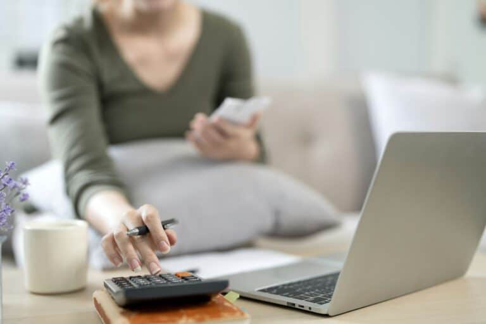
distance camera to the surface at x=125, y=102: 161.6 centimetres
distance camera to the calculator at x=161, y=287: 90.8 centimetres
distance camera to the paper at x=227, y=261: 133.2 centimetres
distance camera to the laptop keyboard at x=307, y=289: 105.8 centimetres
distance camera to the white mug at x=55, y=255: 108.4 centimetres
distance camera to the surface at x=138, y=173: 145.7 centimetres
